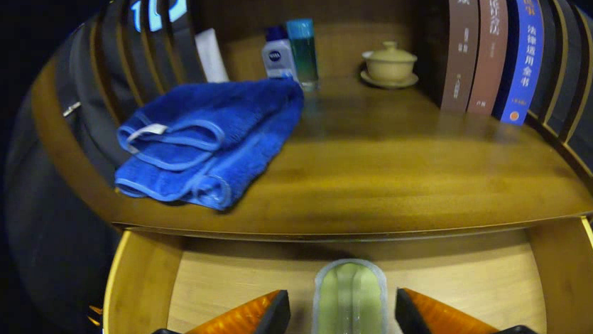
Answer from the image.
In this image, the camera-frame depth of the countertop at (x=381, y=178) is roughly 17 cm.
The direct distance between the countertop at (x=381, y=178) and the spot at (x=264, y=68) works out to 35 cm.
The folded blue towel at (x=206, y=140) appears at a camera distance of 18 cm.
